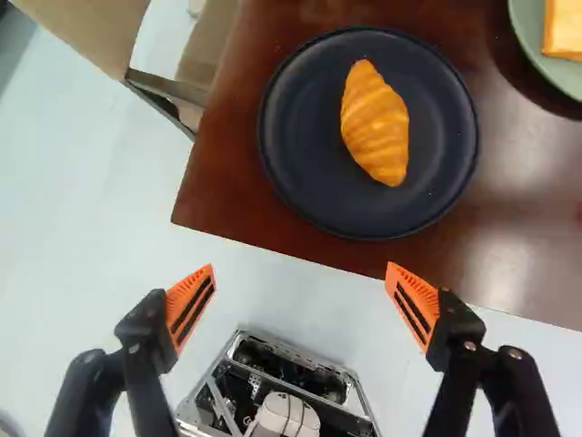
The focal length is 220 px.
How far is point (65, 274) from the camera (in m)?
0.988
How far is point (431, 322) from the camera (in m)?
0.119
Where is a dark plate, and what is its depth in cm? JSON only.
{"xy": [310, 166], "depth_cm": 25.8}
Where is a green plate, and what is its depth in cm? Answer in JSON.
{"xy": [526, 13], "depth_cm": 25.7}
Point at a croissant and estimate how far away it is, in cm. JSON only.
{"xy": [375, 114], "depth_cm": 21.7}
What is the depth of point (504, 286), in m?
0.249
